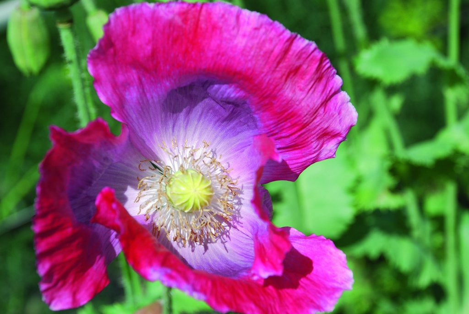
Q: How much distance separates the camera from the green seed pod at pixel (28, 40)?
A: 29 cm
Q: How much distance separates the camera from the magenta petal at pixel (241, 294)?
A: 24 cm
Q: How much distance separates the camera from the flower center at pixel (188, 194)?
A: 27 cm
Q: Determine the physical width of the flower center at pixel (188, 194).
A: 3 cm
